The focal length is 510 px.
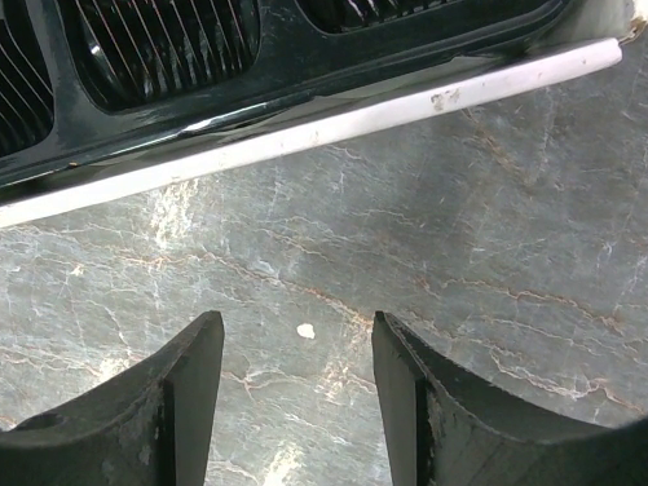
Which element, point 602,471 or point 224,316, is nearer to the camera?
point 602,471

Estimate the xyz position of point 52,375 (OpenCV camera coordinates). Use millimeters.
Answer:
(-123, 60, 222)

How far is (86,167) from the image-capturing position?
13.5cm

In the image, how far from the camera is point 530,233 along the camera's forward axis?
179mm

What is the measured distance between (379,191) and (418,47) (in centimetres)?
7.0

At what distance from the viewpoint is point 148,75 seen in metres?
0.135

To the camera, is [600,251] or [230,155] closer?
[230,155]

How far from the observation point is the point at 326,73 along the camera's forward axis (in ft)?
0.400

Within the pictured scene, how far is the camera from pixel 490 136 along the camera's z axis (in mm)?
173

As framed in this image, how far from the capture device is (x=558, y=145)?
0.171 metres

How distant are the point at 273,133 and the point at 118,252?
4.38 inches

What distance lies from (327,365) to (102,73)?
0.433 feet

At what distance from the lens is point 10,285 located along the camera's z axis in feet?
0.696

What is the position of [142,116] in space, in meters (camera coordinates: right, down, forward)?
(-0.047, -0.033, 0.130)

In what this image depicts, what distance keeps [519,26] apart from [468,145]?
6.4 cm

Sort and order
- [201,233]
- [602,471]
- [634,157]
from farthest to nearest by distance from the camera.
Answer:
[201,233]
[634,157]
[602,471]

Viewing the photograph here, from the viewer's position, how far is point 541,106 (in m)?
0.169

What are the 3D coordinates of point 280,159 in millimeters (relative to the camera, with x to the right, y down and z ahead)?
(-16, -30, 184)

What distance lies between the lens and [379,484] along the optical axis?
214 millimetres

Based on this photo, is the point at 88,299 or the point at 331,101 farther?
the point at 88,299

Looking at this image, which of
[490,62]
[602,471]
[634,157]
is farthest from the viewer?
[634,157]

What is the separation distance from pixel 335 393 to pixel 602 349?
101 millimetres

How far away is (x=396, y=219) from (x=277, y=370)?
0.259 ft
